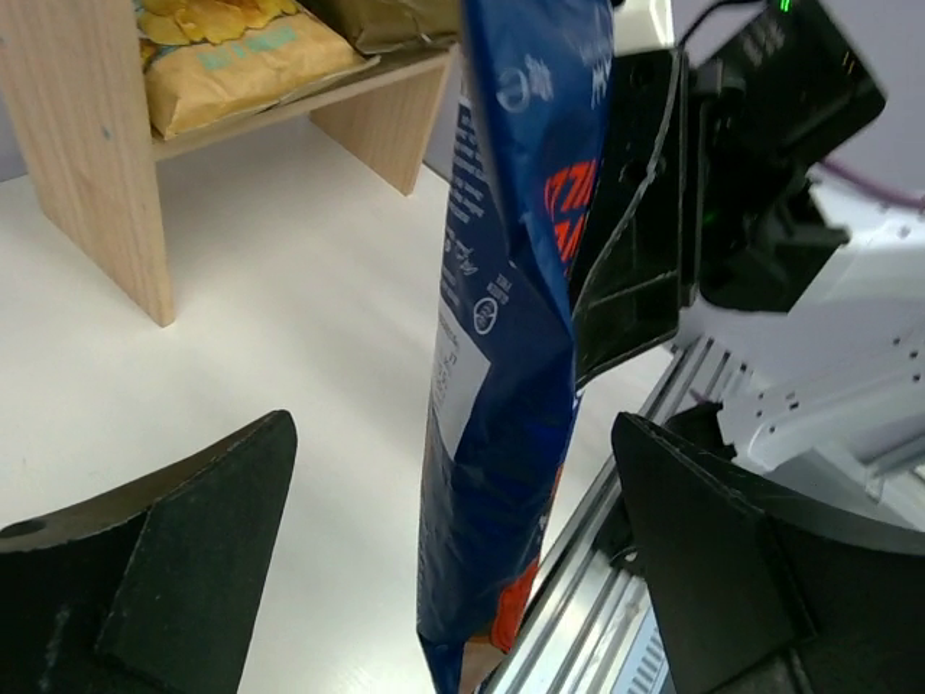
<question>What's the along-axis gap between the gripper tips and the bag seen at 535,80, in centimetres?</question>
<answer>1.3</answer>
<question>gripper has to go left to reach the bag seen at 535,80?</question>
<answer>Nope</answer>
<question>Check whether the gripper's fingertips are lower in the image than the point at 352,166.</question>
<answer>Yep</answer>
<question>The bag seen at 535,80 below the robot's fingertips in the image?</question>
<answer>Nope</answer>
